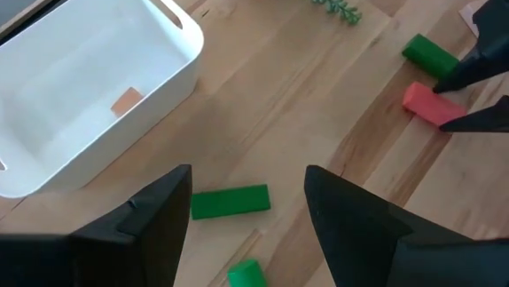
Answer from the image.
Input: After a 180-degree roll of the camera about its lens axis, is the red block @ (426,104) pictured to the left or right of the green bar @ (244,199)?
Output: left
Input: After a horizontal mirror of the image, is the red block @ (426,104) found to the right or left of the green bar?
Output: left
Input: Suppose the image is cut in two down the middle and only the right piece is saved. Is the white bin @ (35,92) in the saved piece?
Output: no
